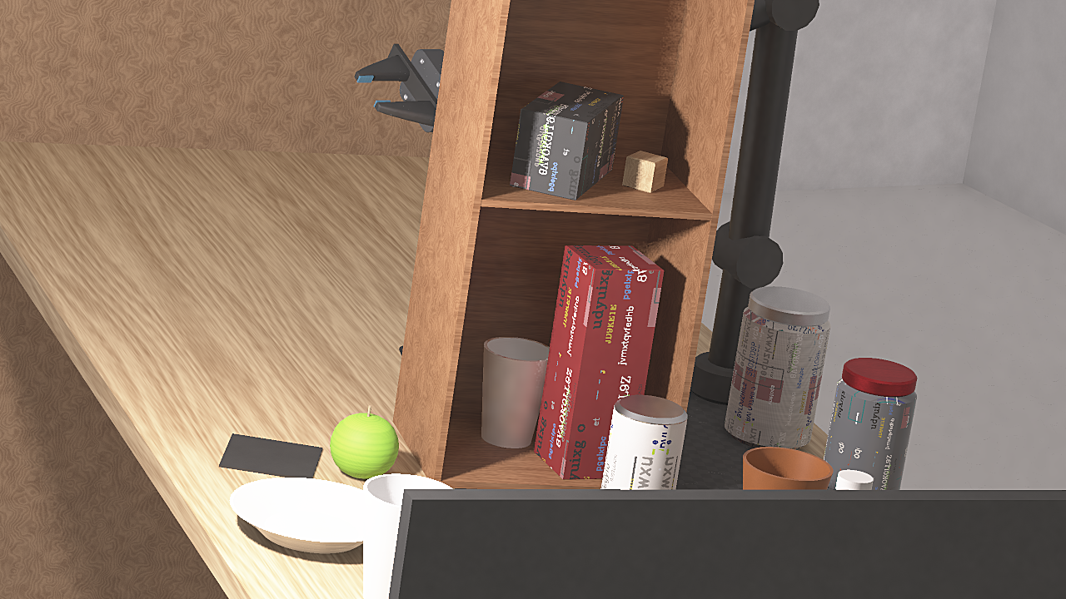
**From where the camera stands, is the surface at <404, 272> or the block at <645, 171> closer?**
the block at <645, 171>

**What distance separates the plate at <303, 512> from the camera?**
around 10.6ft

**Tell me the distance from the camera to the cup at <512, 390>.**
around 11.3ft

**From where this photo was taken, how far away is the box at <595, 353>?**
around 11.0ft

**From where this photo was taken, how far away is the surface at <667, 210>?**
around 10.9ft

**Are the camera and the surface at <704, 348> more than 25ft apart?**
no

